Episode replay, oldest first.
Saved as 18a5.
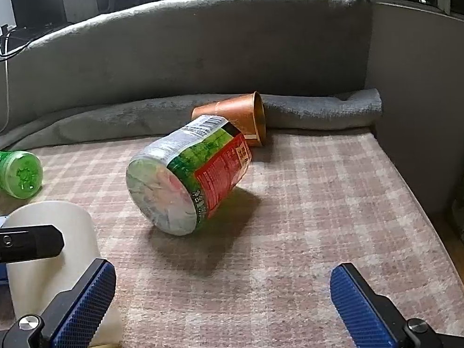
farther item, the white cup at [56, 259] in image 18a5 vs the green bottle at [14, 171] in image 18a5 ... The green bottle
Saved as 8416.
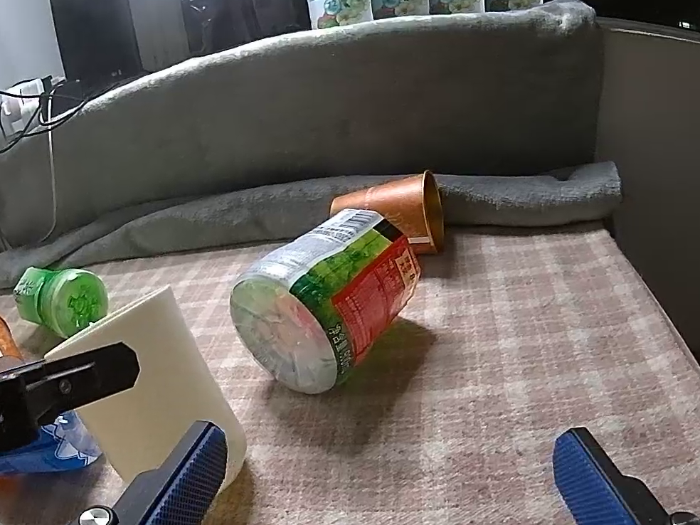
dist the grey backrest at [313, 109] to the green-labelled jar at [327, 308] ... 25.9 cm
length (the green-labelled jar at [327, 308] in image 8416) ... 11.6 cm
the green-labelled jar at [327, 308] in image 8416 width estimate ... 7.3 cm
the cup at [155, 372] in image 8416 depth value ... 16.7 cm
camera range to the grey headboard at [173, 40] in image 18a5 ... 37.6 cm
